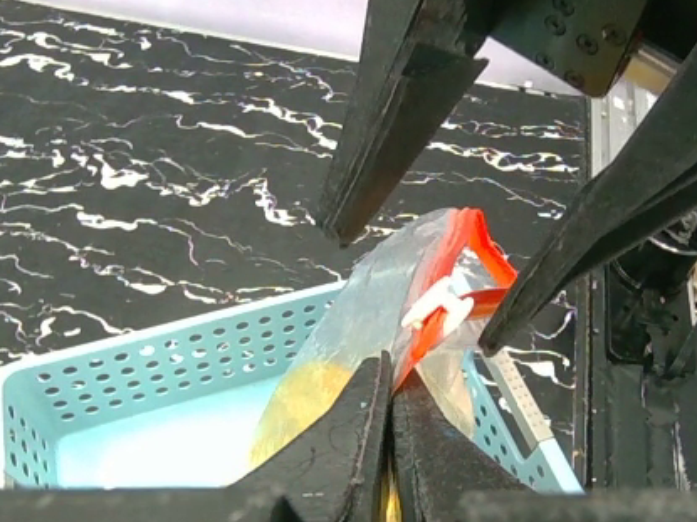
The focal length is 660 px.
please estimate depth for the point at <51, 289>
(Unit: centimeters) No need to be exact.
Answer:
Close to 52 centimeters.
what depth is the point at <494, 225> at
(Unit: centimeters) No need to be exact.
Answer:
About 59 centimeters.
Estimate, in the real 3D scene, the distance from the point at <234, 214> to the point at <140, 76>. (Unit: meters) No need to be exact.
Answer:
Around 0.22 meters, point to point.
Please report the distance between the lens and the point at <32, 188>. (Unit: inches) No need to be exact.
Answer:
Maybe 23 inches.
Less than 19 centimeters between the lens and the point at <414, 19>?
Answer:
yep
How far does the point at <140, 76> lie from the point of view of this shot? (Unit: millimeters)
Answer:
The depth is 702 millimeters.
